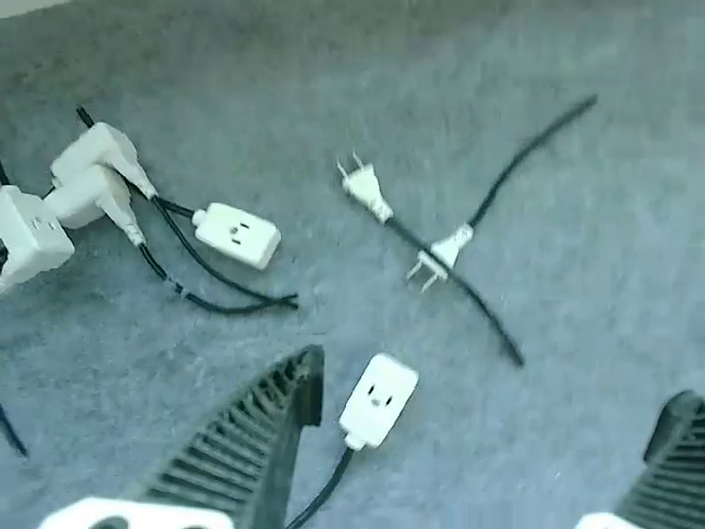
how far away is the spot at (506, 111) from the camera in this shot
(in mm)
That's 333 millimeters.

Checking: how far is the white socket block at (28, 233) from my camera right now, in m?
Estimated at 0.289 meters.

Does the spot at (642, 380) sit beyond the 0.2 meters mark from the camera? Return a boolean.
True

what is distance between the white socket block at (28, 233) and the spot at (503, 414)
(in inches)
11.8 inches or so.

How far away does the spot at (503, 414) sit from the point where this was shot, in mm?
Approximately 297 millimeters.

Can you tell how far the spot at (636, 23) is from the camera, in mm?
339 millimeters.

